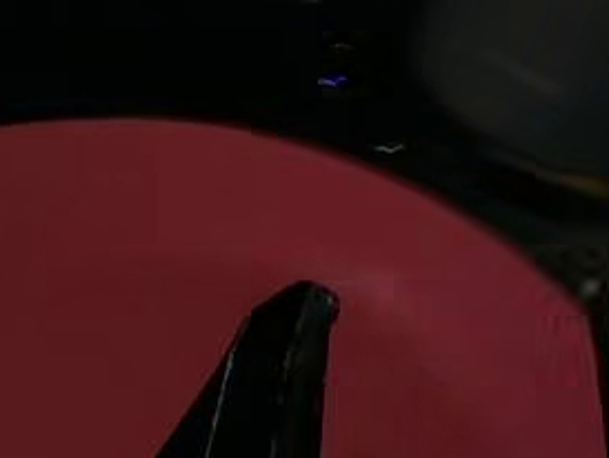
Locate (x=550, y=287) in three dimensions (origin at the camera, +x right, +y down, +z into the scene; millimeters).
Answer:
(68, 16, 248)

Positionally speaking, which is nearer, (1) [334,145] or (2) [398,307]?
(2) [398,307]

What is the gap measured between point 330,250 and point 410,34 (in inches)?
6.20

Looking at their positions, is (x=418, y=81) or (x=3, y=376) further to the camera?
(x=418, y=81)

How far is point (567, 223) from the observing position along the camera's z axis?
33.2cm

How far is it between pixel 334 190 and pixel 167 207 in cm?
4.7

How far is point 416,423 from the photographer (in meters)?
0.226

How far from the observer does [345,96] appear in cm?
33.5

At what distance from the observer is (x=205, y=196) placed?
0.829ft

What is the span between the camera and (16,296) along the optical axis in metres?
0.222

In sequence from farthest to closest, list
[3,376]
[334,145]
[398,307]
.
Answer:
[334,145]
[398,307]
[3,376]

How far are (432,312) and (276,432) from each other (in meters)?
0.174

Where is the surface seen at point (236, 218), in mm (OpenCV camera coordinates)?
(-19, -3, 254)

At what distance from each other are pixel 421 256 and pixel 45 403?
107 millimetres

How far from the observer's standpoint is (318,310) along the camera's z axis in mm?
105

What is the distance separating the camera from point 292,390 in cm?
8.7

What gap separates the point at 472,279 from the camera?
0.829ft

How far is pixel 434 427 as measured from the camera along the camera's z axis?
0.226m

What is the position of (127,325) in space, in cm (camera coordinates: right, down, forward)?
(-4.2, 2.3, 22.6)

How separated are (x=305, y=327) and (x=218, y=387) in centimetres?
1.5

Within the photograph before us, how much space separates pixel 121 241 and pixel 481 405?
10.2 centimetres

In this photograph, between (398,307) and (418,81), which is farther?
(418,81)

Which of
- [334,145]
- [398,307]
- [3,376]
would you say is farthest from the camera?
[334,145]
